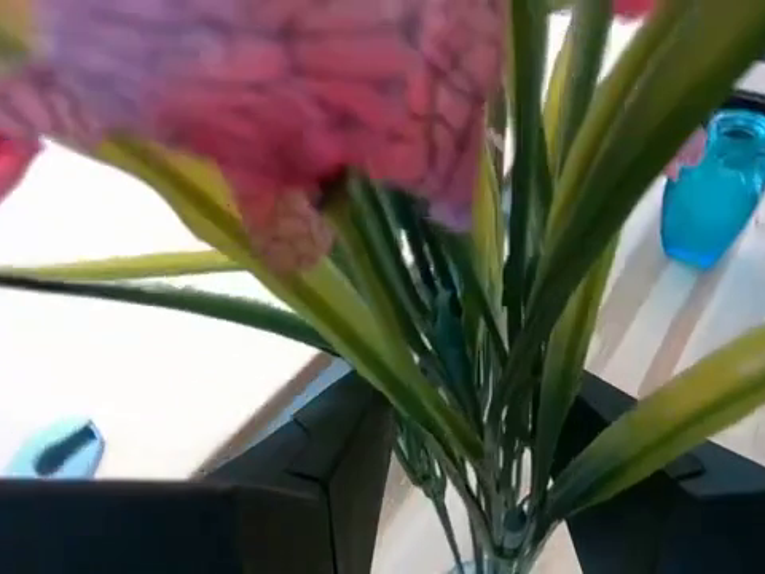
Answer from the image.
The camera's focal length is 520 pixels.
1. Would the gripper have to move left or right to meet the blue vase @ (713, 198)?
Right.
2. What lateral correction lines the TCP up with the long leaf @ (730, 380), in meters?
Right: 0.031 m.
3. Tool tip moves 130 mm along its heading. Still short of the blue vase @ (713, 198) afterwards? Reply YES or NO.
YES.
